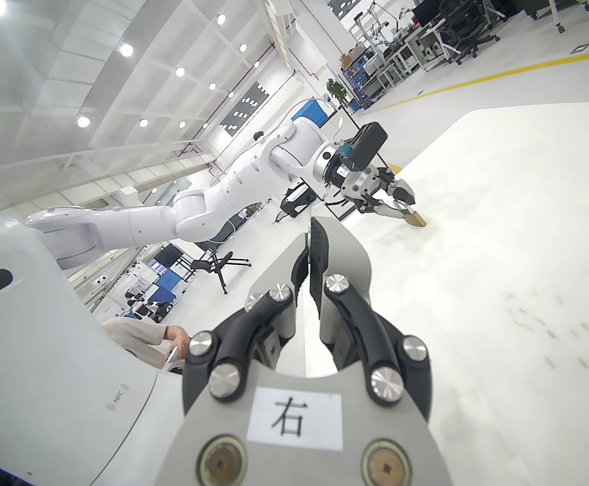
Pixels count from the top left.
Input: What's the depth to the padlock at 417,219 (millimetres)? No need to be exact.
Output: 367 mm
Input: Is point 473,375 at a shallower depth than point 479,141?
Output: yep
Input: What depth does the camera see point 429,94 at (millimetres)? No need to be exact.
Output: 3382 mm
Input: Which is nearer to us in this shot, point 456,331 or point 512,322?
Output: point 512,322
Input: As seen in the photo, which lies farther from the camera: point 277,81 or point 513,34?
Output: point 277,81
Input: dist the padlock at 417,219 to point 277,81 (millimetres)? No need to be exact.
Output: 6922 mm
